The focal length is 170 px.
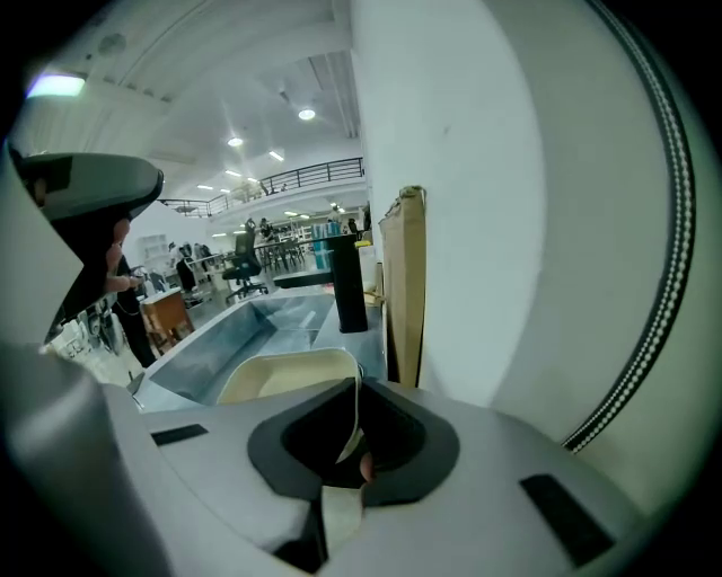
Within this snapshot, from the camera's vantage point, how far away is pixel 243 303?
0.540 m

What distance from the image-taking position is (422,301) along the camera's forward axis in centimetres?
14.1

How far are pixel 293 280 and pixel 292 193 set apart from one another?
6.848 m

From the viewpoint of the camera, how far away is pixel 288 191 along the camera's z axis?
5.516 meters

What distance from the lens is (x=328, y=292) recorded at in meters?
0.518

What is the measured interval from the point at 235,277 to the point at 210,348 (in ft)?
7.777

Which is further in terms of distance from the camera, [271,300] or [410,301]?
[271,300]

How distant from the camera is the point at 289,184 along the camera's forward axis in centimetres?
551.7

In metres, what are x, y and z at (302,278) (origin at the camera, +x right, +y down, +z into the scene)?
(-0.103, -0.020, 0.291)

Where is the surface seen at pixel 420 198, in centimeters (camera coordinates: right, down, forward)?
(4.3, -6.6, 11.0)

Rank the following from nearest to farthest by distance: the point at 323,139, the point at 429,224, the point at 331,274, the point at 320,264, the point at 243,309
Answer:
the point at 429,224
the point at 331,274
the point at 243,309
the point at 320,264
the point at 323,139

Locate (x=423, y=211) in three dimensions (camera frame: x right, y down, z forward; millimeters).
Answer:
(46, -59, 116)

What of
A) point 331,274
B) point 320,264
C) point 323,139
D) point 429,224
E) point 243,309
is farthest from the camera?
point 323,139

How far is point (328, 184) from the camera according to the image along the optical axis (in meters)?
5.626

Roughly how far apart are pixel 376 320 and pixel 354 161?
277.85 inches

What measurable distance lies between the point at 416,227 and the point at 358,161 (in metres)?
7.160

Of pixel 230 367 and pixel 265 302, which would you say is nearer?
pixel 230 367

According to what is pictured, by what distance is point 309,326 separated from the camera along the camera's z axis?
577mm

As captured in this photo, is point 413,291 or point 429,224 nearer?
point 429,224

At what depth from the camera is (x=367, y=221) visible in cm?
475.9

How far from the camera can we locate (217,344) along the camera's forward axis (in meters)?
0.398

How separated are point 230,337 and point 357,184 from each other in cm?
669.6
